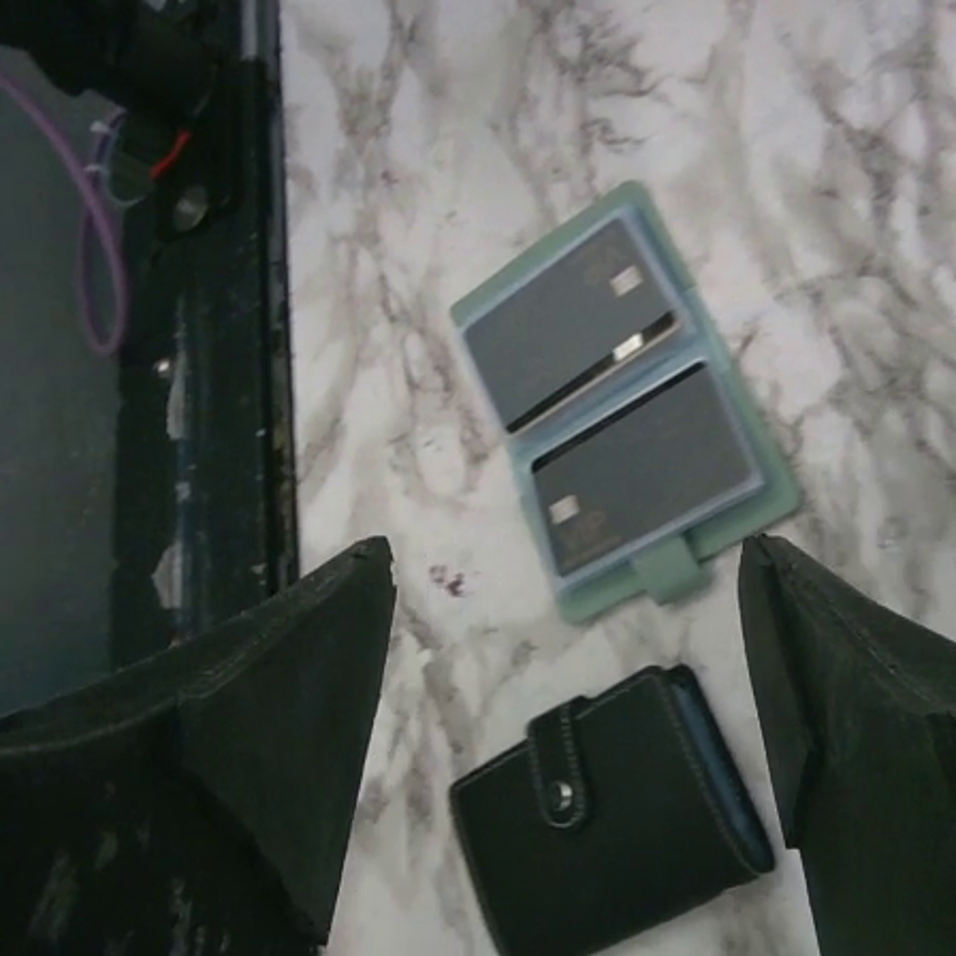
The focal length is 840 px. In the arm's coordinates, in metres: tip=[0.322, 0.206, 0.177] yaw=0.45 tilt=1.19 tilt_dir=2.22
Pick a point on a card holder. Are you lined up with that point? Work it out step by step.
Card holder: pixel (611, 822)
Spot straight below the gripper: (800, 618)
Gap right in the picture ≈ -0.064 m
Gap up in the picture ≈ -0.067 m
Picture right, in the arm's axes = (cos(yaw), sin(yaw)) = (cos(0.45), sin(0.45)) = (0.900, 0.435)
Picture up, in the arm's axes = (-sin(yaw), cos(yaw)) = (-0.435, 0.900)
Move = gap right × picture right + gap up × picture up = -0.064 × (0.900, 0.435) + (-0.067) × (-0.435, 0.900) = (-0.028, -0.088) m
Goal = tip + move = (0.322, 0.206) + (-0.028, -0.088) = (0.294, 0.118) m
Length of the move = √((-0.028)² + (-0.088)²) = 0.092 m
Lined up (within 0.02 m)? 0.092 ≥ 0.02, so no
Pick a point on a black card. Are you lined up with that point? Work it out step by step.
Black card: pixel (668, 455)
Spot straight below the gripper: (800, 618)
Gap right in the picture ≈ -0.042 m
Gap up in the picture ≈ 0.061 m
Picture right, in the arm's axes = (cos(yaw), sin(yaw)) = (cos(0.45), sin(0.45)) = (0.900, 0.435)
Picture up, in the arm's axes = (-sin(yaw), cos(yaw)) = (-0.435, 0.900)
Move = gap right × picture right + gap up × picture up = -0.042 × (0.900, 0.435) + 0.061 × (-0.435, 0.900) = (-0.064, 0.037) m
Goal = tip + move = (0.322, 0.206) + (-0.064, 0.037) = (0.258, 0.243) m
Length of the move = √((-0.064)² + 0.037²) = 0.074 m
Lined up (within 0.02 m)? 0.074 ≥ 0.02, so no
